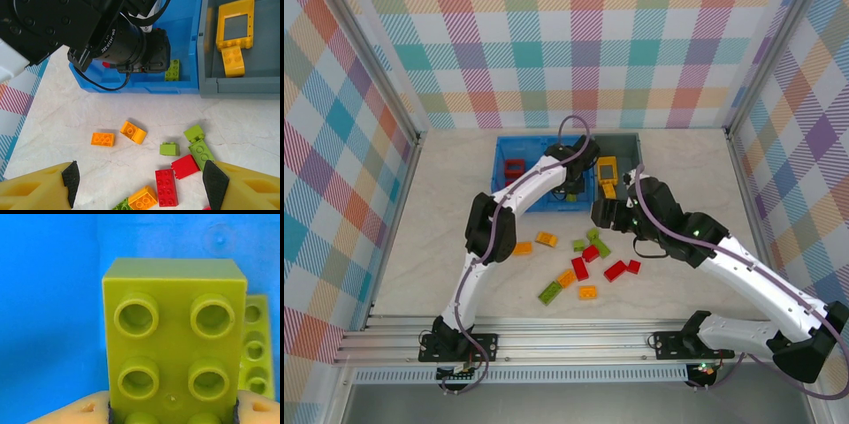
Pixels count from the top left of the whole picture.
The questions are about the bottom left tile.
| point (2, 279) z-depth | 97 mm |
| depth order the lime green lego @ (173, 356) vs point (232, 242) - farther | point (232, 242) |
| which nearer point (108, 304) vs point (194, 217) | point (108, 304) |
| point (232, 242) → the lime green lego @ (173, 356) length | 100 mm |
